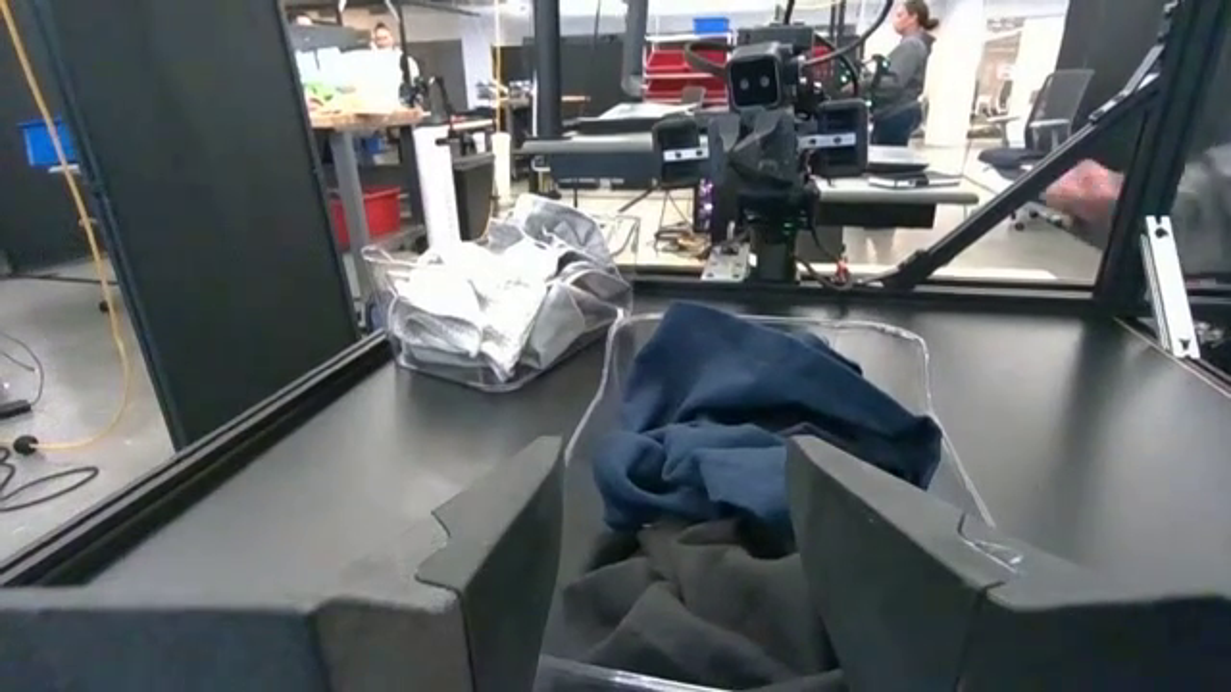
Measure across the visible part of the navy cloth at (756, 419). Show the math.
Physical size ≈ 16.4 cm
Opposite edges: (621, 416), (934, 423)
Apparent size = sqrt((934 - 621)^2 + (423 - 416)^2) = 313 px
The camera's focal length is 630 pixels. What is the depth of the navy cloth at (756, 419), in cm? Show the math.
Depth = focal length * physical size / apparent size = 630 * 16.4 / 313 = 33.0 cm
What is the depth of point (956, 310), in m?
0.682
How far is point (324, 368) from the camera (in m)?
0.537
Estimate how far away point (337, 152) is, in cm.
277.4
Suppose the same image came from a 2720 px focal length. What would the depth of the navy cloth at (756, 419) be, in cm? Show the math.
Depth = focal length * physical size / apparent size = 2720 * 16.4 / 313 = 142.5 cm
